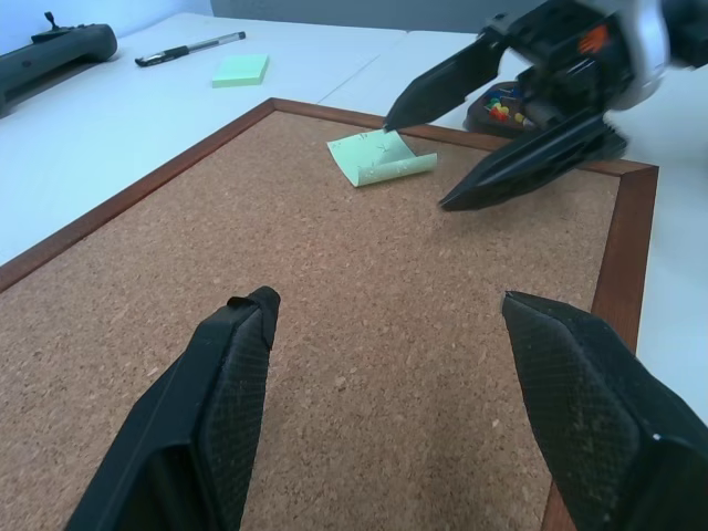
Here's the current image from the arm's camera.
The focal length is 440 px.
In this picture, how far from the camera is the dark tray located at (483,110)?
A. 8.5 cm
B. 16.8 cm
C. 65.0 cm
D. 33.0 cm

D

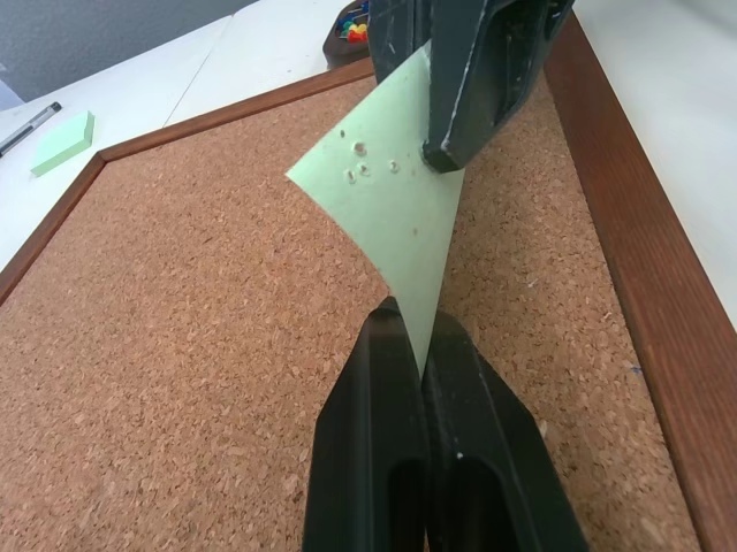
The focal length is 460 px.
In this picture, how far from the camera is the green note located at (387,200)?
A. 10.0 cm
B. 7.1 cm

B

